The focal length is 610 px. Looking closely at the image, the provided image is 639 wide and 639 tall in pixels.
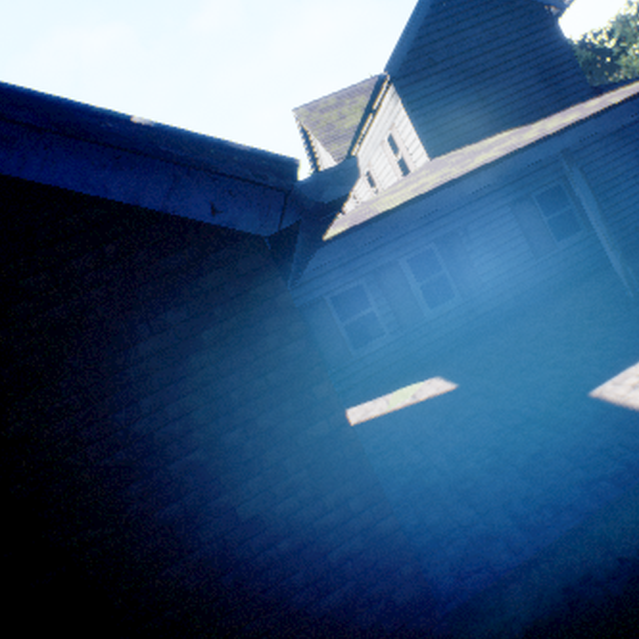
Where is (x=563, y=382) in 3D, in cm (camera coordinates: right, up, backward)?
(354, -92, -881)

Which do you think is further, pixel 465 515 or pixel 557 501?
pixel 465 515

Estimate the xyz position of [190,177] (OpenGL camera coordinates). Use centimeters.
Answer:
(-52, 59, -258)

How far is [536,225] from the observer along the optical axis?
15363 millimetres

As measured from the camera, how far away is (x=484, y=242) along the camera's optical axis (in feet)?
50.3

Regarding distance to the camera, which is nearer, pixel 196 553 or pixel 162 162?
pixel 162 162

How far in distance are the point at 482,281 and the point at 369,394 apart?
395cm

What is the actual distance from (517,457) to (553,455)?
1.84 ft

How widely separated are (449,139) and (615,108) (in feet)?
17.8

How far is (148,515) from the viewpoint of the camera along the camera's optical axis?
3.13 m

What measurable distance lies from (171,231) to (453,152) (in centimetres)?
1262

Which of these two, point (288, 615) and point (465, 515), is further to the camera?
point (465, 515)

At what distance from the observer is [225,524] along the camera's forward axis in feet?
10.3

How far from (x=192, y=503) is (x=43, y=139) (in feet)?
5.66

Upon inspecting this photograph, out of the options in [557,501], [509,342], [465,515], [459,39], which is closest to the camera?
[557,501]

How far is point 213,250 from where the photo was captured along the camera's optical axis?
10.2 feet

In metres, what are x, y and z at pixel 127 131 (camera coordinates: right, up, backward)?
(-0.75, 0.75, -2.48)

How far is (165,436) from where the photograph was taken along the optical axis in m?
3.13

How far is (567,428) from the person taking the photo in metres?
7.30

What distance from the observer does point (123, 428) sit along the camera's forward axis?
3117 mm

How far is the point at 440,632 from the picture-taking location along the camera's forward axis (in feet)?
10.6

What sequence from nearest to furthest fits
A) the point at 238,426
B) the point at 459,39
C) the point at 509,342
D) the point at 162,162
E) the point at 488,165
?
the point at 162,162, the point at 238,426, the point at 488,165, the point at 509,342, the point at 459,39

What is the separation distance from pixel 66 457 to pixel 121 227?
1.04 m
